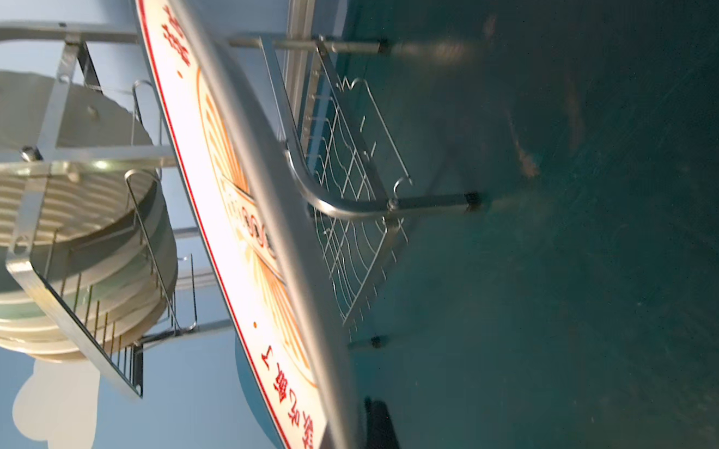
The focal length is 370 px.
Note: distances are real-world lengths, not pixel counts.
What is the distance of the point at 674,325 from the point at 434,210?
0.162m

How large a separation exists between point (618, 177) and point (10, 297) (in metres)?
0.408

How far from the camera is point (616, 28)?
20.5cm

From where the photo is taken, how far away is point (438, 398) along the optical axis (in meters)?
0.412

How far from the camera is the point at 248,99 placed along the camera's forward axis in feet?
0.227

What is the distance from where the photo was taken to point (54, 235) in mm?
247

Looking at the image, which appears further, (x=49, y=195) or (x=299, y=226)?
(x=49, y=195)

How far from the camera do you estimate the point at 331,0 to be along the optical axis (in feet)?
1.684

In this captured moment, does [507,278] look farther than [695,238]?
Yes

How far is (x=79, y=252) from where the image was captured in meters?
0.268

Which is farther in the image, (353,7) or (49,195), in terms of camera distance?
(353,7)

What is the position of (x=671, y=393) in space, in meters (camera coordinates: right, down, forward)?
(0.162, 0.083, 0.200)

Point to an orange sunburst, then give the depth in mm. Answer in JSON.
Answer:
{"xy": [225, 189], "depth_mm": 165}

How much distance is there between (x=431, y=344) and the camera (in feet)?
1.351

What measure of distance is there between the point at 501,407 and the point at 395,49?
1.149 ft

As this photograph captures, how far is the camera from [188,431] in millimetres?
814

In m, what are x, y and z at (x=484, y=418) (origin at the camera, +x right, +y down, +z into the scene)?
(0.113, 0.165, 0.341)

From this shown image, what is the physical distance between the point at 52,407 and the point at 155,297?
0.650 metres
